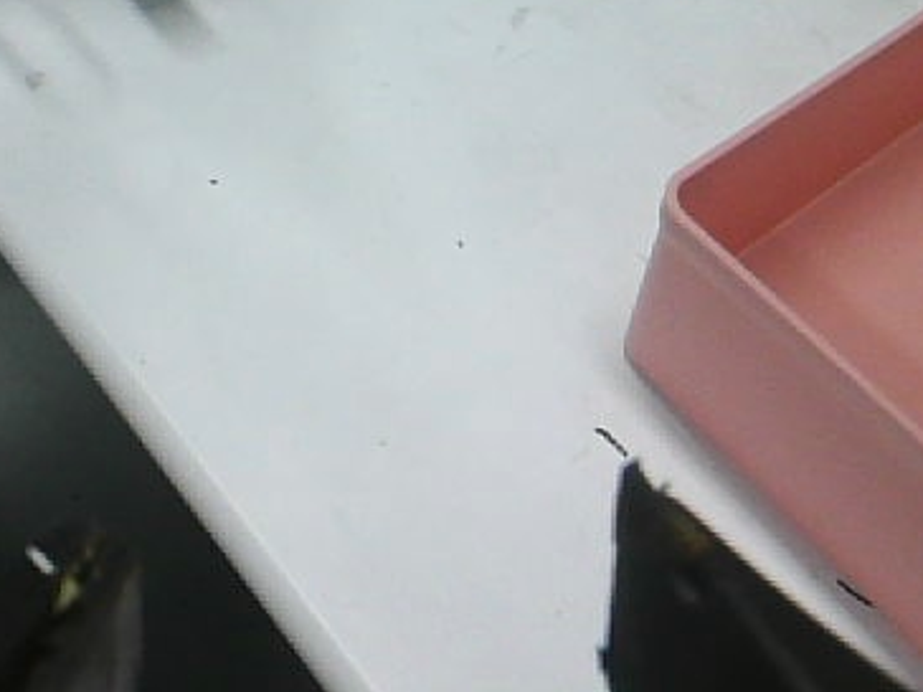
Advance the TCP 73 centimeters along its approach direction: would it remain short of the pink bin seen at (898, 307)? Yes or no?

No.

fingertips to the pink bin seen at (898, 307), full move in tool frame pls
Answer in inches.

8.5 inches to the right, then 4.8 inches down, then 14.4 inches forward.

